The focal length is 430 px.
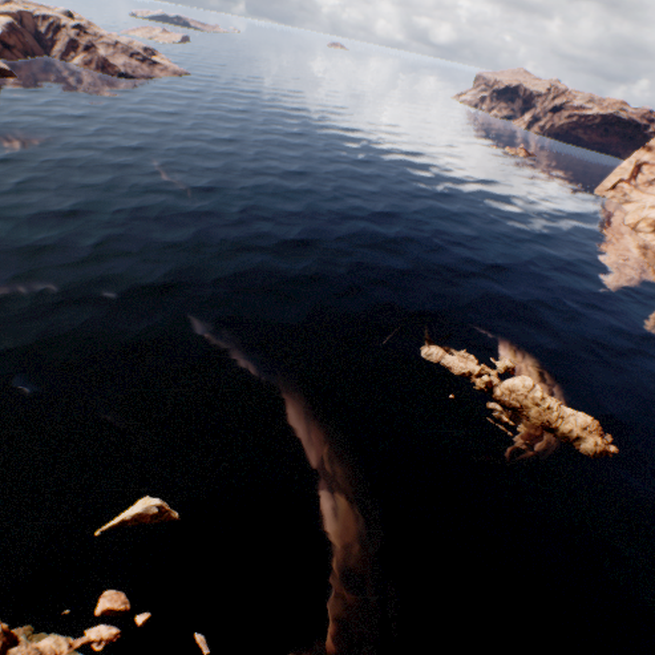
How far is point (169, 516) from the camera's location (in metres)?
24.1

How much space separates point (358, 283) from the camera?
49.9 meters

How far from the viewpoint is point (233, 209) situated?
6123cm

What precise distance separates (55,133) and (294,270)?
55582mm

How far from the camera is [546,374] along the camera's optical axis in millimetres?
41547

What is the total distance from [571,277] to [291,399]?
49.0 meters

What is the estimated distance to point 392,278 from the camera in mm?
52326

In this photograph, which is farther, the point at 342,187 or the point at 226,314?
the point at 342,187

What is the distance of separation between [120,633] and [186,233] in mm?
43280

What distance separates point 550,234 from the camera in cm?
7429

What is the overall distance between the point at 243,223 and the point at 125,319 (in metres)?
24.7

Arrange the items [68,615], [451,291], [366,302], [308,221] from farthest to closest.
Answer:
[308,221] > [451,291] > [366,302] > [68,615]

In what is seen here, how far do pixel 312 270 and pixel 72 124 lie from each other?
61.5 meters

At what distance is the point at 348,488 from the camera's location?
91.0ft

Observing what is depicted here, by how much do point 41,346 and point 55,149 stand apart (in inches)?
1955

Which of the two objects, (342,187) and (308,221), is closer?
(308,221)

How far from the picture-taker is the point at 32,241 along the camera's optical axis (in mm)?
46076

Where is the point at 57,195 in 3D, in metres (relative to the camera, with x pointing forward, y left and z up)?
(55.70, 34.52, 16.70)

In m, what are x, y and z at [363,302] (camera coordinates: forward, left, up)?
(46.82, -3.93, 2.68)

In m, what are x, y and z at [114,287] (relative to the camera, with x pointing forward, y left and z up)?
(41.69, 20.63, 3.78)

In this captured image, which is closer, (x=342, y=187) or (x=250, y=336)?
(x=250, y=336)

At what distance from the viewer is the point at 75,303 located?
127 feet

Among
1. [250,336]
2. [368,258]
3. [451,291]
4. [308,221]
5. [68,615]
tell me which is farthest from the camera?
[308,221]
